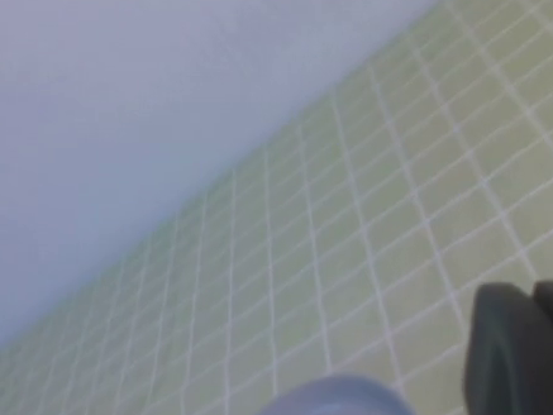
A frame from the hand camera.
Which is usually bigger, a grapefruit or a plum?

A grapefruit

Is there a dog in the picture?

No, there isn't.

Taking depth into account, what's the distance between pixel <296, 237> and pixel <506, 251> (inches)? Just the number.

9.2

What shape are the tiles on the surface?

Square or rectangular

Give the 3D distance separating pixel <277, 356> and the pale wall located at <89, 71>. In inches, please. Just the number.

15.5

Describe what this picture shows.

A tilted, blurry view of a pale tiled surface next to a plain bluish-grey area, with a rounded bluish object at the bottom edge and something dark at the lower right.

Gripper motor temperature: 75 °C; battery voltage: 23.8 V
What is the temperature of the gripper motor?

The gripper motor is at 75 °C.

